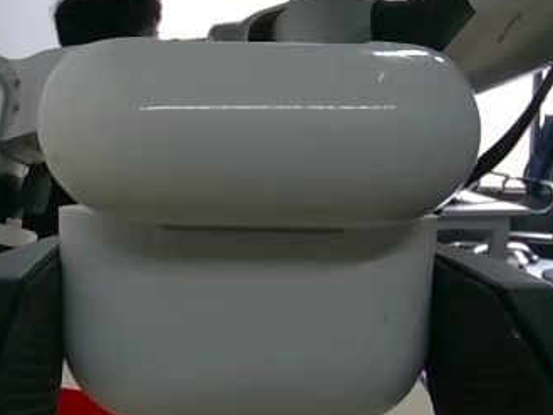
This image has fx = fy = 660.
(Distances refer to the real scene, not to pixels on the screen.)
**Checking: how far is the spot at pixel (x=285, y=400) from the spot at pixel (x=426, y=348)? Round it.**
0.02 metres.

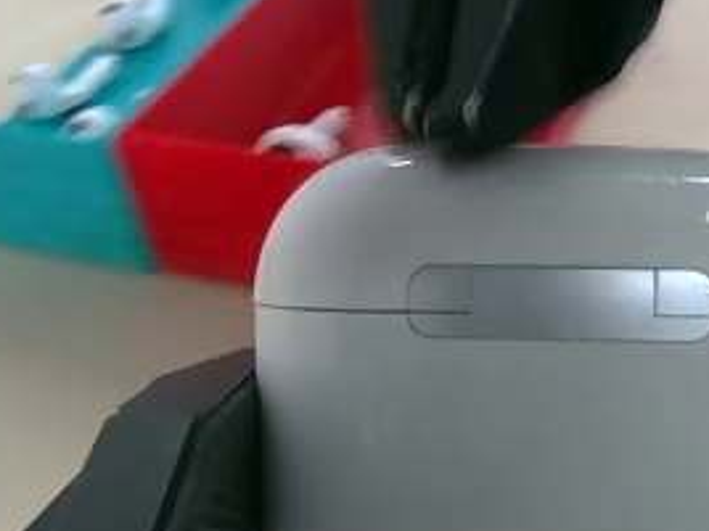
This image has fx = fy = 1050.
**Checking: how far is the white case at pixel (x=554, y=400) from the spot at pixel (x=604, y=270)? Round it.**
0.01 metres.

